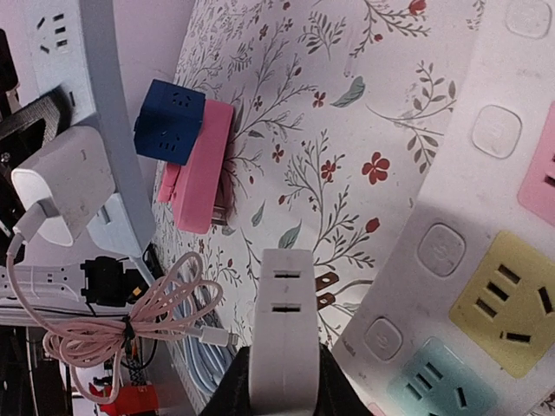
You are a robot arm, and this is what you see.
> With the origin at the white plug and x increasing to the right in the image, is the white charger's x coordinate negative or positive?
Negative
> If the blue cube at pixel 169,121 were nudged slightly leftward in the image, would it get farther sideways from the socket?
Yes
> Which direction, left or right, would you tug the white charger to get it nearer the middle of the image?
Right
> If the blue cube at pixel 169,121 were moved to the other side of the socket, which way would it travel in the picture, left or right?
Right
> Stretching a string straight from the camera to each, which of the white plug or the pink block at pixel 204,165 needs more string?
The pink block
